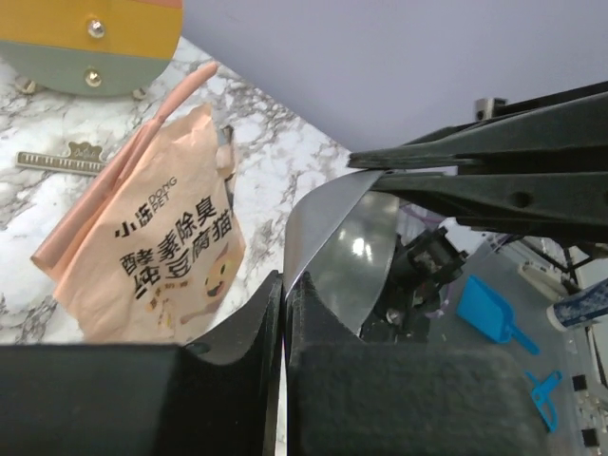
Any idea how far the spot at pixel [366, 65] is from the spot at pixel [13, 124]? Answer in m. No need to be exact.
Measured point to point, the spot at pixel [366, 65] and the spot at pixel [13, 124] are 0.60 meters apart.

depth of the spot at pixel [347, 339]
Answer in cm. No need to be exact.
The distance between the lens and the spot at pixel [347, 339] is 8 centimeters.

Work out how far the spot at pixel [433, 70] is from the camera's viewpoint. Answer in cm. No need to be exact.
Relative to the camera, the spot at pixel [433, 70] sits at a depth of 71 centimeters.

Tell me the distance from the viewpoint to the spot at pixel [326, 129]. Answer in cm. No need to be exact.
The distance from the camera to the spot at pixel [326, 129] is 86 centimeters.

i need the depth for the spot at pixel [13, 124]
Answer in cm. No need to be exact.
Along the camera's viewing axis, the spot at pixel [13, 124] is 50 centimeters out.

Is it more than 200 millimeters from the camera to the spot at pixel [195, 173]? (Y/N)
Y

